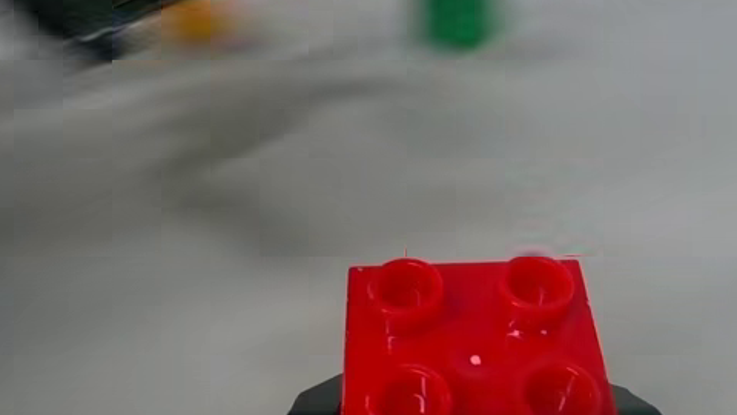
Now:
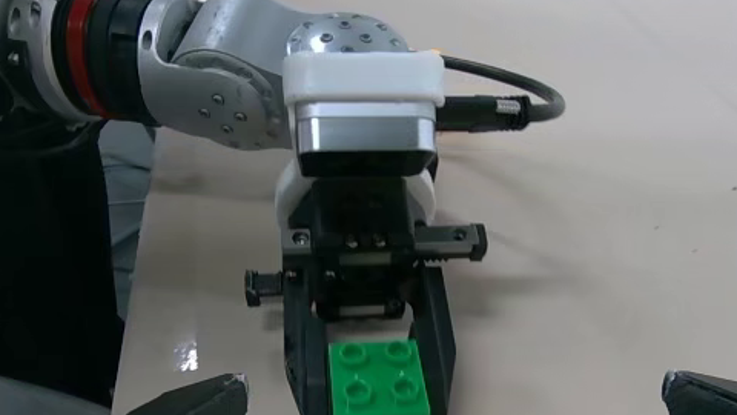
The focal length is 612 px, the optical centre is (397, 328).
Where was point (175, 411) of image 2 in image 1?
on the gripper
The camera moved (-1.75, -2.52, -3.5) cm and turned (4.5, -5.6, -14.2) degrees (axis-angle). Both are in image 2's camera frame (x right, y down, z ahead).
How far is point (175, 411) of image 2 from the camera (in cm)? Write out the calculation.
In image 1: it moves with the camera, so can't triangulate
Depth by eye ≈ 7.7 cm
